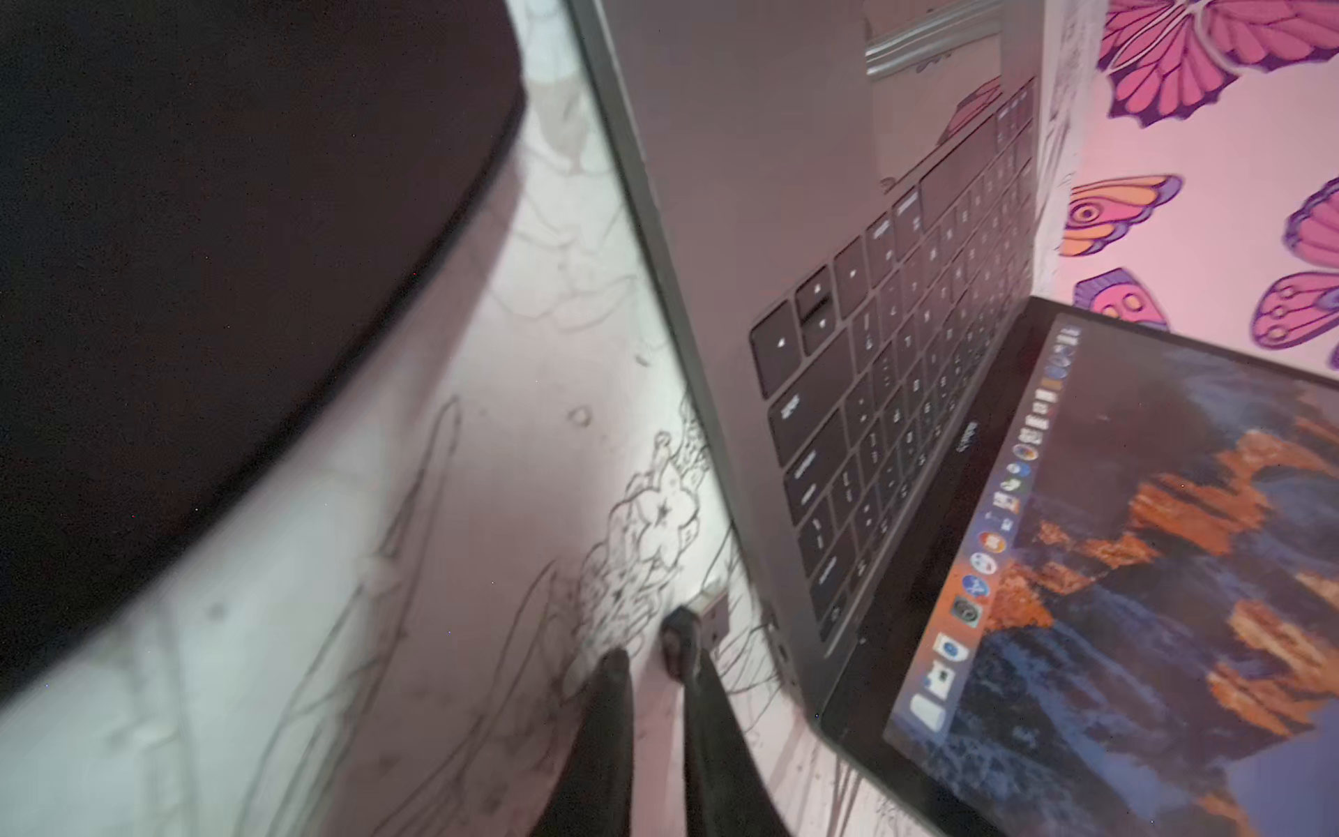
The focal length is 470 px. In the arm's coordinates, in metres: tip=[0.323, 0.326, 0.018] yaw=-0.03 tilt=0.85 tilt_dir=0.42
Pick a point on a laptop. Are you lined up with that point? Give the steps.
Laptop: at (1034, 492)
Spot straight below the gripper: (633, 659)
Offset right in the image ~ 0.189 m
Offset up in the image ~ 0.005 m
Image right, in the arm's axes = (cos(yaw), sin(yaw)) = (cos(-0.03), sin(-0.03)) = (1.000, -0.030)
Image up, in the arm's axes = (-sin(yaw), cos(yaw)) = (0.030, 1.000)
Move = offset right * image right + offset up * image up = 0.189 * (1.000, -0.030) + 0.005 * (0.030, 1.000) = (0.189, -0.001) m
Target = tip + move = (0.323, 0.326) + (0.189, -0.001) = (0.512, 0.325) m
Distance to move = sqrt(0.189**2 + (-0.001)**2) = 0.189 m
Lined up (within 0.02 m)? 0.189 >= 0.02, so no
